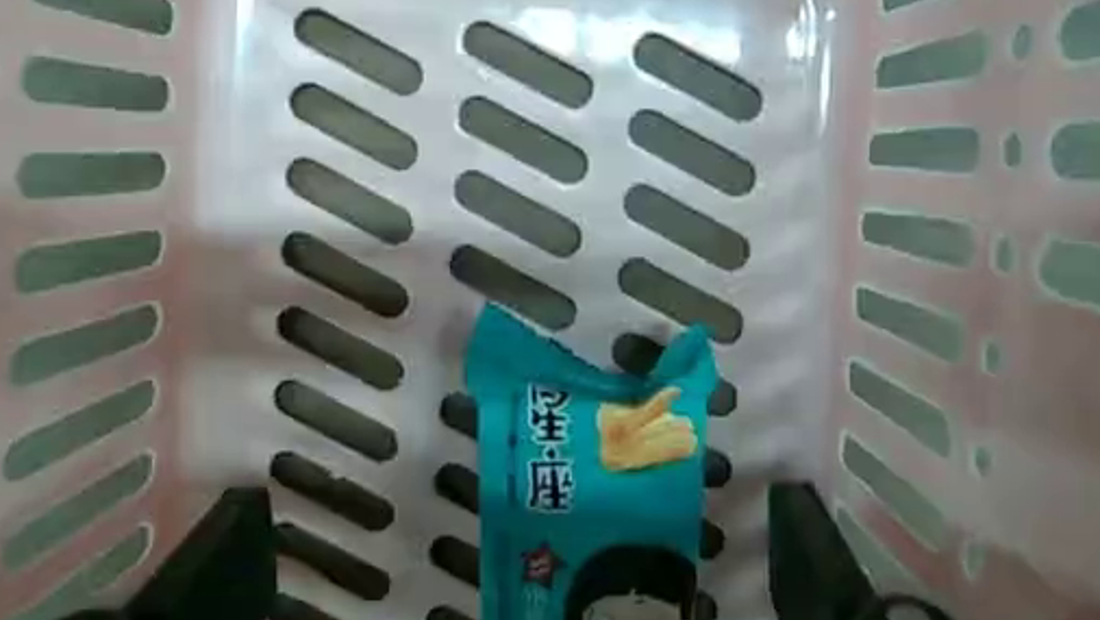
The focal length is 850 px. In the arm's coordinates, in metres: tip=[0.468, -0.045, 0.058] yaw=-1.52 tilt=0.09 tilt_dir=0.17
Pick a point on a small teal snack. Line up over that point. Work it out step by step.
Small teal snack: pixel (592, 521)
Spot straight below the gripper: (533, 462)
Offset right in the image ≈ 0.012 m
Offset up in the image ≈ -0.012 m
Image right, in the arm's axes = (cos(yaw), sin(yaw)) = (cos(-1.52), sin(-1.52)) = (0.051, -0.999)
Image up, in the arm's axes = (-sin(yaw), cos(yaw)) = (0.999, 0.051)
Move = offset right × image right + offset up × image up = 0.012 × (0.051, -0.999) + (-0.012) × (0.999, 0.051) = (-0.011, -0.013) m
Goal = tip + move = (0.468, -0.045) + (-0.011, -0.013) = (0.457, -0.058) m
Distance to move = √((-0.011)² + (-0.013)²) = 0.017 m
Lined up before the move (within 0.02 m)? 0.017 < 0.02, so yes
